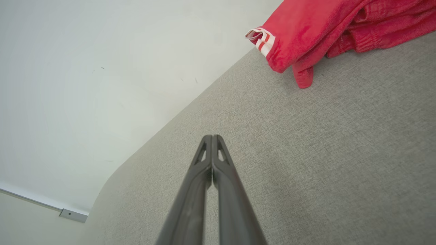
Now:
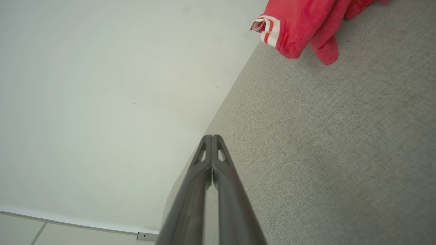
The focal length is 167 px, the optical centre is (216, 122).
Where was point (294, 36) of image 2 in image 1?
[284, 53]
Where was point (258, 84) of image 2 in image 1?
[237, 88]
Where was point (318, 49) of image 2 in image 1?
[298, 73]
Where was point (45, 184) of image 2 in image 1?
out of view
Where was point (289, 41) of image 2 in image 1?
[279, 55]
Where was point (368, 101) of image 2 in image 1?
[324, 126]
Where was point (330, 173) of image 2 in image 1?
[279, 178]
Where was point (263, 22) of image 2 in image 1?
[260, 33]
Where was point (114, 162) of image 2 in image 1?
[58, 125]
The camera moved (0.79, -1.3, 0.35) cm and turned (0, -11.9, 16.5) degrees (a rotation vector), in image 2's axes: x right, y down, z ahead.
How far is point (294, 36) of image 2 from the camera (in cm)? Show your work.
Match in image 1: (284, 53)
Lens distortion: small
Without the rotation = (284, 53) rotated by (0, 11.9, -16.5) degrees = (302, 23)
Parallax in y = 23 - 36 = -13 px
Pixels from centre = 23 - 122 = -99 px
Depth = (focal length * move down - pixels from centre * move ahead) / parallax = (167 * (-1.3) - (-99) * 0.35) / (-13) = (-217.1 - (-34.65)) / (-13) = -182.45 / (-13) = 14.0 cm
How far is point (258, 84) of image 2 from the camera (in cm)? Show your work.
Match in image 1: (237, 88)
Lens distortion: small
Without the rotation = (237, 88) rotated by (0, 11.9, -16.5) degrees = (262, 77)
Parallax in y = 77 - 84 = -7 px, too small to triangulate
Depth ≈ 28.7 cm
